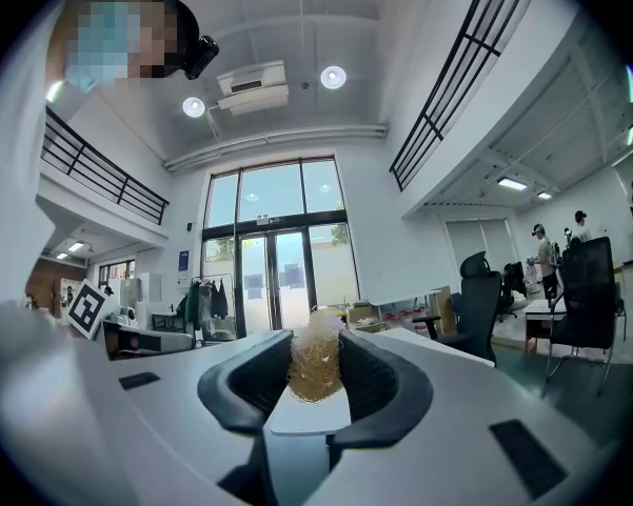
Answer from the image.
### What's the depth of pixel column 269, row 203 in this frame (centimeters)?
About 359.4 centimeters.

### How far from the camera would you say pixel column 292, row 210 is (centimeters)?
About 353.6 centimeters.

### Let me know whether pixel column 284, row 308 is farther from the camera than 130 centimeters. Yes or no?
Yes.

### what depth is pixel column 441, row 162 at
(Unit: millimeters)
About 1743 millimeters.

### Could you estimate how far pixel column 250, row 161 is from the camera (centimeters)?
About 362.0 centimeters.

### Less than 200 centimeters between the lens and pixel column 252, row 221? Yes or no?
No.

